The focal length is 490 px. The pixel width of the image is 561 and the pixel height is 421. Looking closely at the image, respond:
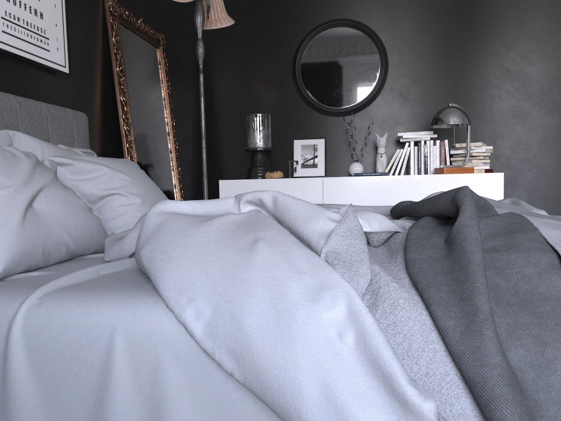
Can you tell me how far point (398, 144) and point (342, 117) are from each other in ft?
1.99

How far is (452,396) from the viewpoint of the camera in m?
0.86

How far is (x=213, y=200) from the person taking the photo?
1.47 meters

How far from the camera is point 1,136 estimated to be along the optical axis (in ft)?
6.92

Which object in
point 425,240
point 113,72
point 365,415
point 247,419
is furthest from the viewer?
point 113,72

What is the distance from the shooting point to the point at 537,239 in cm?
109

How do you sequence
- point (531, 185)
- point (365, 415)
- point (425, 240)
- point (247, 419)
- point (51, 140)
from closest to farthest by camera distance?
point (365, 415) → point (247, 419) → point (425, 240) → point (51, 140) → point (531, 185)

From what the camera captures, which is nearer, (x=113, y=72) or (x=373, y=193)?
(x=113, y=72)

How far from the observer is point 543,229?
114 centimetres

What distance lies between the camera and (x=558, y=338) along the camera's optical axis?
2.84ft

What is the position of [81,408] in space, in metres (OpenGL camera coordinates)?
(-0.46, -0.44, -1.13)

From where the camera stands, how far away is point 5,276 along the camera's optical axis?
4.47 feet

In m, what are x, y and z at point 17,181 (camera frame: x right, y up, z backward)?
(-0.81, 0.12, -1.50)

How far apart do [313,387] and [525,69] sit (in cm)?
451

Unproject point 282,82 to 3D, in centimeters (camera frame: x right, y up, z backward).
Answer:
(2, 137, -483)

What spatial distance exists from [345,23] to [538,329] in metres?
4.29

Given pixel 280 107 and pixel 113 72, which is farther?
pixel 280 107

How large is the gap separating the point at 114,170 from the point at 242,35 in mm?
3122

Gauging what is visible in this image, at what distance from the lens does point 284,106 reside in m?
4.85

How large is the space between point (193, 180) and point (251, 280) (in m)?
4.11

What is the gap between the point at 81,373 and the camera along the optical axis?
3.69 feet

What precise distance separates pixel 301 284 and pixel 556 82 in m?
4.42

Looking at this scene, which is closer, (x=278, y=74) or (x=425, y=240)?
(x=425, y=240)
